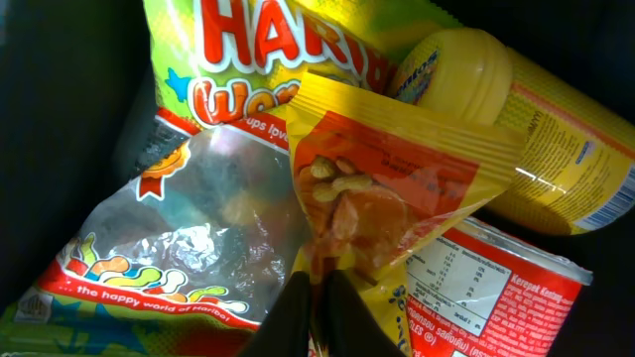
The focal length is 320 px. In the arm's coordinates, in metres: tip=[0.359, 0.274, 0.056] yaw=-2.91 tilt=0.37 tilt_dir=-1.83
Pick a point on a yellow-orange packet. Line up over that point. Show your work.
Yellow-orange packet: at (400, 168)
Going straight down, the gripper lands at: (302, 263)
Gap right in the image ≈ 0.022 m
Gap up in the image ≈ 0.038 m
Image right, in the arm's axes = (cos(yaw), sin(yaw)) = (cos(-2.91), sin(-2.91)) = (-0.973, -0.230)
Image up, in the arm's axes = (-sin(yaw), cos(yaw)) = (0.230, -0.973)
Move = gap right * image right + gap up * image up = 0.022 * (-0.973, -0.230) + 0.038 * (0.230, -0.973) = (-0.013, -0.042) m
Target = tip + move = (0.359, 0.274) + (-0.013, -0.042) = (0.346, 0.232) m
Length of the move = sqrt((-0.013)^2 + (-0.042)^2) = 0.044 m
Lined up before the move (within 0.02 m)? 0.044 >= 0.02, so no
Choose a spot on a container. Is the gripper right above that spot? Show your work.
Container: at (463, 75)
Going straight down, the gripper lands at: (302, 263)
Gap right in the image ≈ 0.049 m
Gap up in the image ≈ 0.067 m
Image right, in the arm's axes = (cos(yaw), sin(yaw)) = (cos(-2.91), sin(-2.91)) = (-0.973, -0.230)
Image up, in the arm's axes = (-sin(yaw), cos(yaw)) = (0.230, -0.973)
Move = gap right * image right + gap up * image up = 0.049 * (-0.973, -0.230) + 0.067 * (0.230, -0.973) = (-0.032, -0.076) m
Target = tip + move = (0.359, 0.274) + (-0.032, -0.076) = (0.327, 0.198) m
Length of the move = sqrt((-0.032)^2 + (-0.076)^2) = 0.082 m
Lined up (within 0.02 m)? 0.082 >= 0.02, so no
